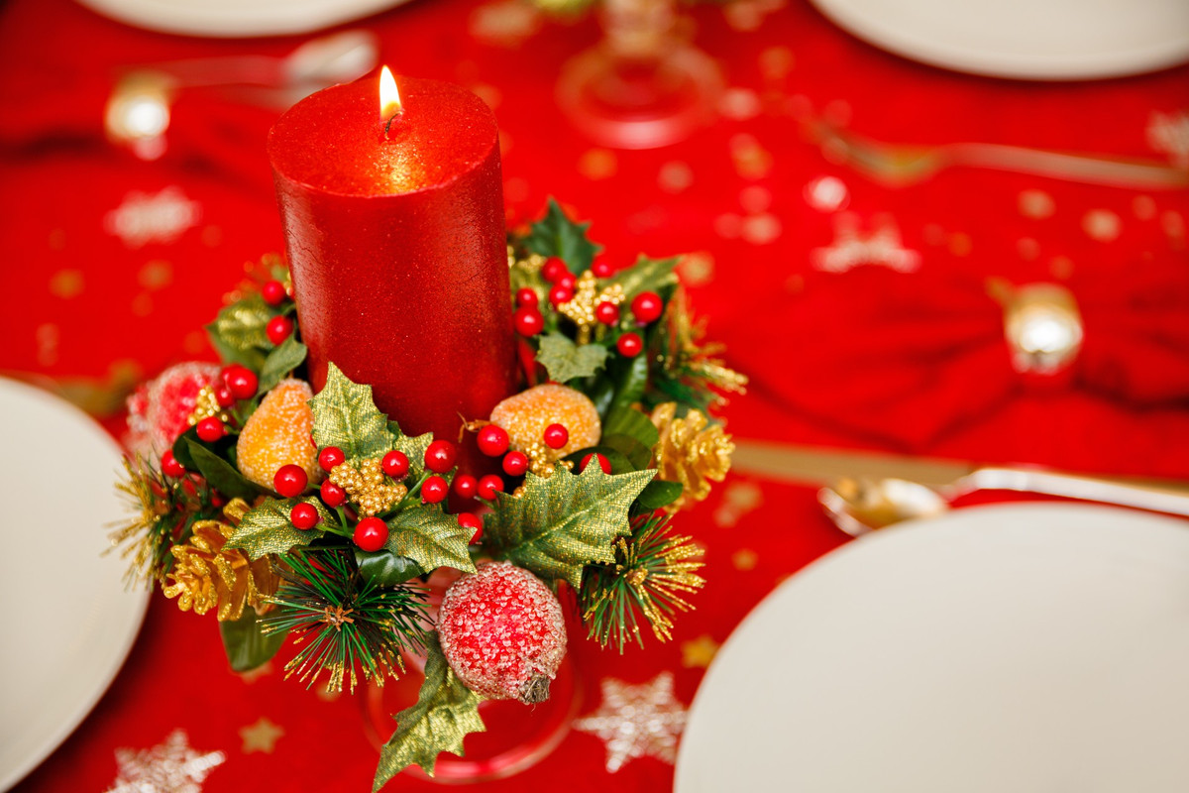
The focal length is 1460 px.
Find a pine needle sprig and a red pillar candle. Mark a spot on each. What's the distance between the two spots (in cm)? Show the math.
Pine needle sprig: pixel (344, 619), depth ≈ 44.1 cm
Red pillar candle: pixel (400, 249), depth ≈ 42.2 cm
Offset in the image plane ≈ 11.2 cm
Depth offset = 44.1 - 42.2 = 1.9 cm
Distance = √(offset in the image plane² + depth offset²) = √(11.2² + 1.9²) = 11.4 cm
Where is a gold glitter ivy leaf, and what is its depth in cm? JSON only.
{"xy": [565, 520], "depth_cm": 45.4}
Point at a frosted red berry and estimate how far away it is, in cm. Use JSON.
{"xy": [503, 632], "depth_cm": 43.1}
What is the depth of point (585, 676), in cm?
54.4
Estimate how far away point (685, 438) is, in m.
0.480
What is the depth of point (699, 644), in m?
0.556
